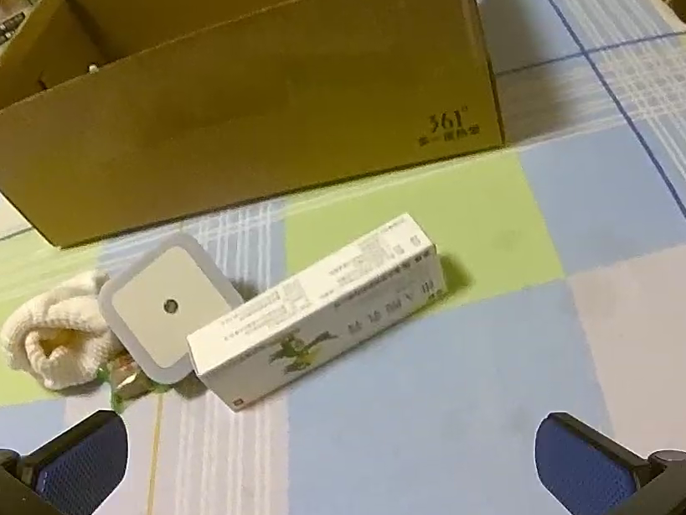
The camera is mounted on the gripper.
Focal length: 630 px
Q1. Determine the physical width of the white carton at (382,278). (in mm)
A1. 45

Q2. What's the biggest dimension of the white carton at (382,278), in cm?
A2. 12.5

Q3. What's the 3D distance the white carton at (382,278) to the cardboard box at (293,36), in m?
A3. 0.129

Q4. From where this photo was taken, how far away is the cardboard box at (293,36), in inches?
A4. 11.8

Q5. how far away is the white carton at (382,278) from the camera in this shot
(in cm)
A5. 28.9

